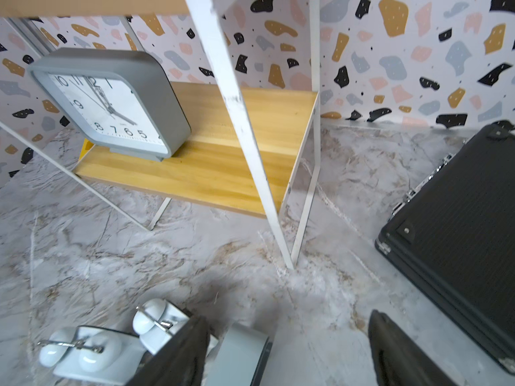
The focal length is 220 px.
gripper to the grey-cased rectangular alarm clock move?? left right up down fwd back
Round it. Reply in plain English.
Estimate: 7 inches to the left, 3 inches up and 7 inches forward.
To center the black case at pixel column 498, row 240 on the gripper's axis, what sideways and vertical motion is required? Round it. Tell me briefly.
Go 10 inches to the right and 3 inches down.
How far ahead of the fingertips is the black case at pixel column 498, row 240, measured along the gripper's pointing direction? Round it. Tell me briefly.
About 7 inches along the axis.
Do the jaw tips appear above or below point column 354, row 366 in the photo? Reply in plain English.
In the photo, the jaw tips are above point column 354, row 366.
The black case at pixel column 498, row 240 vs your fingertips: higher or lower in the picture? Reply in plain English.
In the picture, the black case at pixel column 498, row 240 appears higher than the fingertips.
